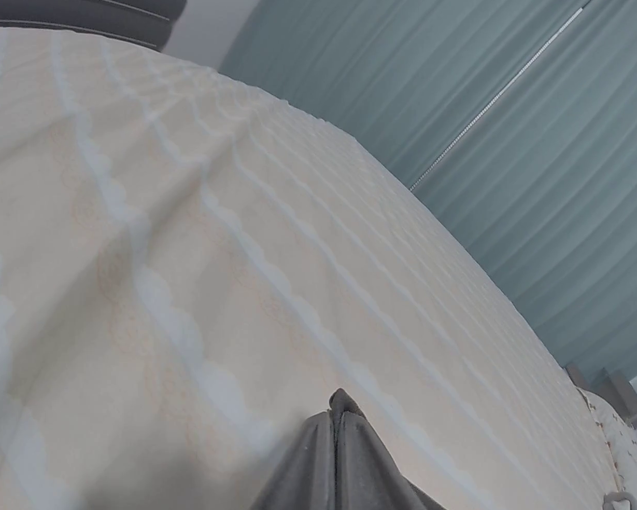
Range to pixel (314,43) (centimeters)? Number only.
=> 138.7
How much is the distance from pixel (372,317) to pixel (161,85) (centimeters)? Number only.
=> 37.6
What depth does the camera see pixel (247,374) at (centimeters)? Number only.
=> 11.6
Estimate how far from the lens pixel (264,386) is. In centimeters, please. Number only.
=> 11.6
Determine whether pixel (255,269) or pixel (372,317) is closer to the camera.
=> pixel (255,269)
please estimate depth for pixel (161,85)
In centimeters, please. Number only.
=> 29.2
